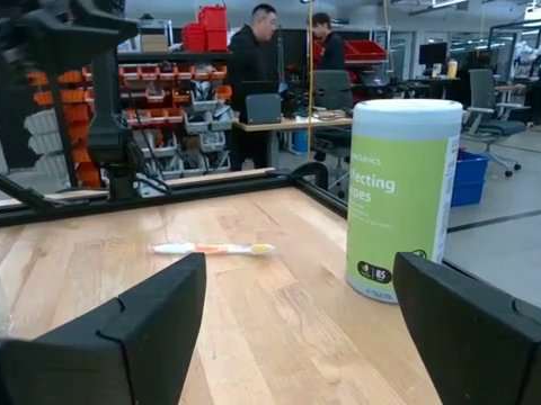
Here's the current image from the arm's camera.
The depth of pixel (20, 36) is 0.33 metres.
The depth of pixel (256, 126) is 2.35 metres.
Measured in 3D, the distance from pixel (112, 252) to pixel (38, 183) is 2.75 metres.
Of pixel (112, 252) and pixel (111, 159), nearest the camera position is pixel (112, 252).
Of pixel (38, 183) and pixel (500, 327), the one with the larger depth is pixel (38, 183).
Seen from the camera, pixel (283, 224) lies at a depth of 0.64 metres.
